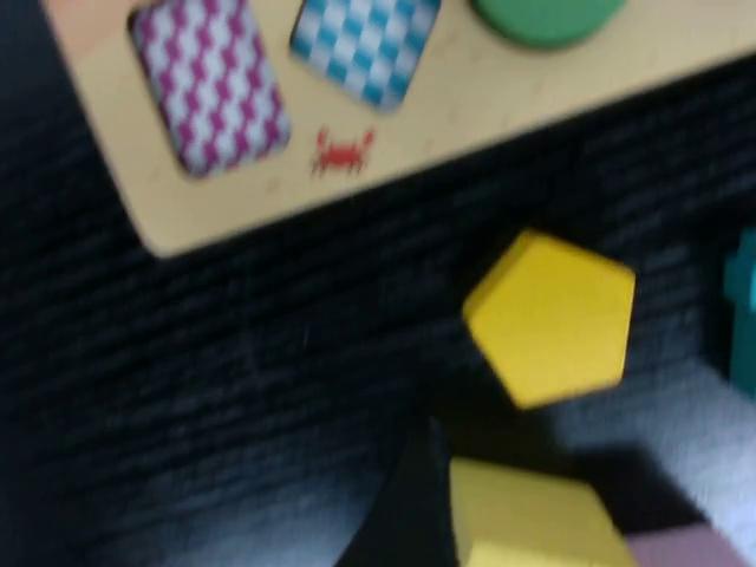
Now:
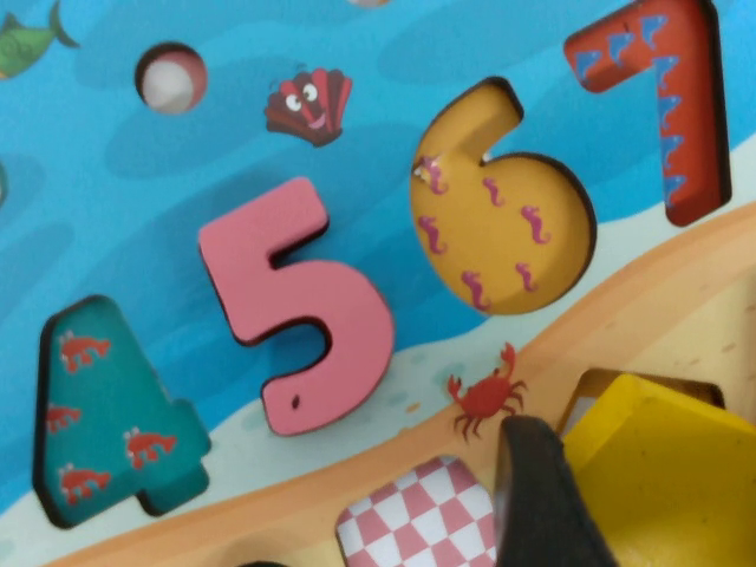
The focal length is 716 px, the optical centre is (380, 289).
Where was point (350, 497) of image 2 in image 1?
out of view
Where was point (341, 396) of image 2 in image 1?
out of view
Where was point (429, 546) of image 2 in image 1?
out of view
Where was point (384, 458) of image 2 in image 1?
out of view
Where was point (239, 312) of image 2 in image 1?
out of view
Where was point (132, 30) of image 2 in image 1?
out of view
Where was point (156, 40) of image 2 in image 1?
out of view
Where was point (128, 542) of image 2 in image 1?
out of view
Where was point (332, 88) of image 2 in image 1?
out of view
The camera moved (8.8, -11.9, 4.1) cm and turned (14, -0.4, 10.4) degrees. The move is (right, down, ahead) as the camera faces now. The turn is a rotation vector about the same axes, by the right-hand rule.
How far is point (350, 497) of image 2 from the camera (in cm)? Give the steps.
In image 1: out of view, so can't triangulate
Depth: about 13.7 cm
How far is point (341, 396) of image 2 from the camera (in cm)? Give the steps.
In image 1: out of view, so can't triangulate
Depth: about 13.2 cm
